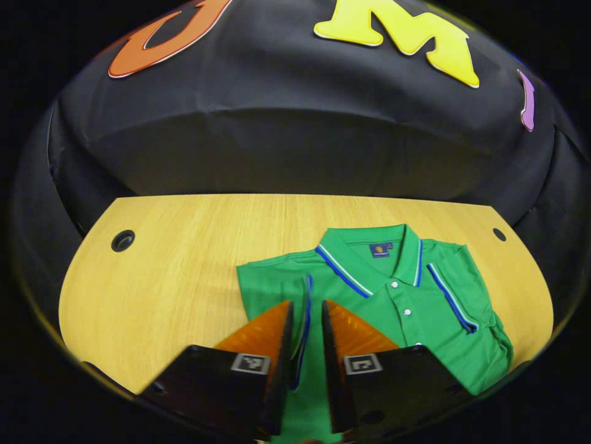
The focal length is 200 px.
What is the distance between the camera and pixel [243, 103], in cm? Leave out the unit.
23.3

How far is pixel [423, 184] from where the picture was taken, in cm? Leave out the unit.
35.1

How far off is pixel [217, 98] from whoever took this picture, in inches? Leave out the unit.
8.7

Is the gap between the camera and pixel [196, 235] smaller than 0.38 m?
Yes

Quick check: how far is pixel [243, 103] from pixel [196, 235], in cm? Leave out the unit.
23.0

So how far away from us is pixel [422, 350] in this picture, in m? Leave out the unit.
0.054

